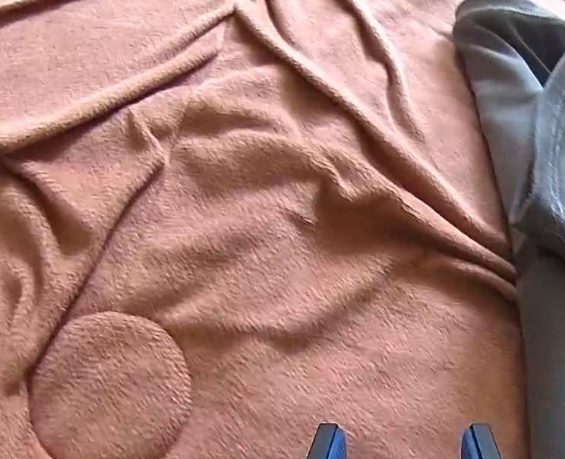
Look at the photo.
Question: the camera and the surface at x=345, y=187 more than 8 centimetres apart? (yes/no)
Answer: yes

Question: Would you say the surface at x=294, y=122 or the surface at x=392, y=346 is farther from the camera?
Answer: the surface at x=294, y=122

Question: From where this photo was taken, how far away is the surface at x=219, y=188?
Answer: about 18.1 centimetres

